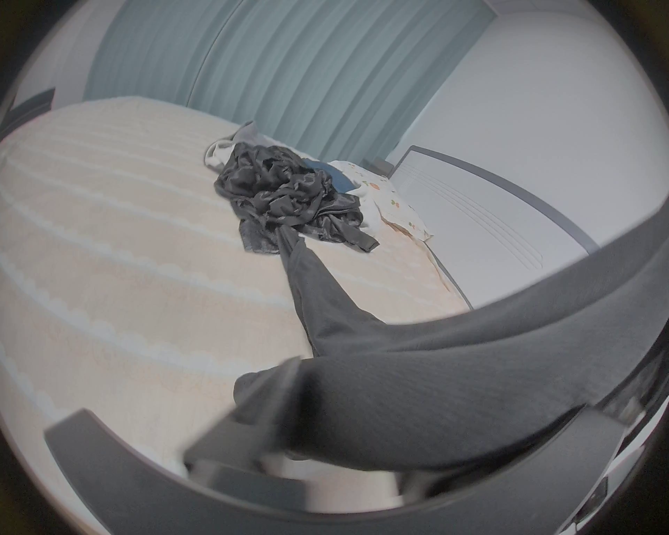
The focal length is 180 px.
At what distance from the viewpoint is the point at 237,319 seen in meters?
0.151

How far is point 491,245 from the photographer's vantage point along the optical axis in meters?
0.497

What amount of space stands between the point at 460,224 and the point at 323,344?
747mm

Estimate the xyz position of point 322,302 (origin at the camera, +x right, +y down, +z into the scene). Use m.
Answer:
(-0.011, 0.036, 0.182)

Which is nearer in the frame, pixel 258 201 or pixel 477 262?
pixel 258 201

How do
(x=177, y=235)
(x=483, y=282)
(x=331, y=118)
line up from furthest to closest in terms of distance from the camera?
(x=331, y=118) → (x=483, y=282) → (x=177, y=235)

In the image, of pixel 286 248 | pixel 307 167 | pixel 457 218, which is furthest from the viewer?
pixel 457 218

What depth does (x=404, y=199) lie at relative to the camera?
996 mm

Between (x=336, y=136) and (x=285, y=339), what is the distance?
1601 mm

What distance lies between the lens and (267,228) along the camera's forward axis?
0.249 meters

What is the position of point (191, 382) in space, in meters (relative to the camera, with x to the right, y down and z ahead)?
(-0.102, 0.083, 0.094)

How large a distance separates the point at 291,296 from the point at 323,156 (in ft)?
5.033

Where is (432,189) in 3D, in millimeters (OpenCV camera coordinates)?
(509, -401, 818)

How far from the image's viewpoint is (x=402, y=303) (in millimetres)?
331

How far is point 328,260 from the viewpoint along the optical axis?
30.4cm

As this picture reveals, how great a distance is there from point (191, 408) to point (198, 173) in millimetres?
376

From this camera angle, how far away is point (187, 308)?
0.425ft

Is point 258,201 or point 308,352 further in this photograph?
point 258,201

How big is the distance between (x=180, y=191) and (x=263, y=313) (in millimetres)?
240

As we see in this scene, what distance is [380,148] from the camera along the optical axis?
140.1cm

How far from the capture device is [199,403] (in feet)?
0.288

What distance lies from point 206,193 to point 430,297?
1.768 feet

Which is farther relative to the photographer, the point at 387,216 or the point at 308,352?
the point at 387,216
